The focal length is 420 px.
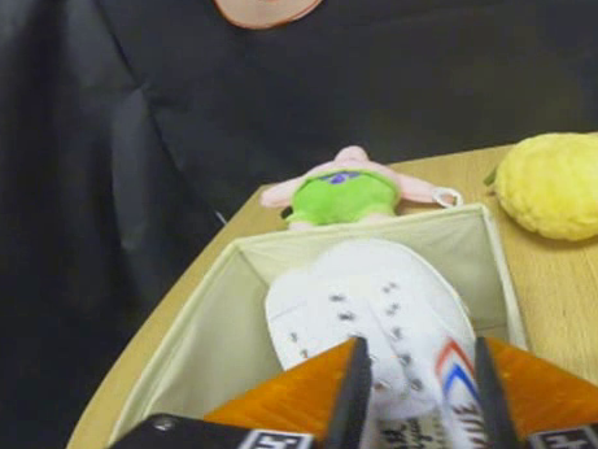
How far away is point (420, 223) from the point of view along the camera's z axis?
0.866 ft

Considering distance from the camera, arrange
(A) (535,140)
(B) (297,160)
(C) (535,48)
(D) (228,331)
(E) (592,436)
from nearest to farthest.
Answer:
(E) (592,436)
(D) (228,331)
(A) (535,140)
(C) (535,48)
(B) (297,160)

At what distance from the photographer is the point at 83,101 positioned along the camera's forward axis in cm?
84.8

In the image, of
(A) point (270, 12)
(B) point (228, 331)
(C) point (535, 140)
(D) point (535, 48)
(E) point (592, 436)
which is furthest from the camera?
(A) point (270, 12)

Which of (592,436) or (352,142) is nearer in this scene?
(592,436)

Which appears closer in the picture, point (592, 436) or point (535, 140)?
point (592, 436)

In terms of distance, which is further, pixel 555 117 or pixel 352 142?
pixel 352 142

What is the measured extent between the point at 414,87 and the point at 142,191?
2.157 feet

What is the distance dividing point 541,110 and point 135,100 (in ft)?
2.915

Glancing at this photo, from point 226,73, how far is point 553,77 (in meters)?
0.658

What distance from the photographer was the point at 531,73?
62.7 centimetres

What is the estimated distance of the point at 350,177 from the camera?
50.1 cm

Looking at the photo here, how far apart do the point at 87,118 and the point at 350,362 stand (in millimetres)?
943

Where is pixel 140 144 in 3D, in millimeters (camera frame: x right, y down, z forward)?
(-381, -200, 935)

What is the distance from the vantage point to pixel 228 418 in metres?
0.105

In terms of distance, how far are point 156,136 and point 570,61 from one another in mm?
904

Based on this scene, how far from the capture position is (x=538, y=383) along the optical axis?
0.099 meters

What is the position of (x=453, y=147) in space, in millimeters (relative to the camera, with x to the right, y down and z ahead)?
(298, -175, 780)

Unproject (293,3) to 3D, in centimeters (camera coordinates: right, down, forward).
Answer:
(-3.8, -47.2, 70.8)

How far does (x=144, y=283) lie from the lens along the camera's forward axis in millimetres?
990

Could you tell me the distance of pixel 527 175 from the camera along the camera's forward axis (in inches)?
14.56

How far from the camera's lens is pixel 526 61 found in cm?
61.7

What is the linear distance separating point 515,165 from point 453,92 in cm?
37.7
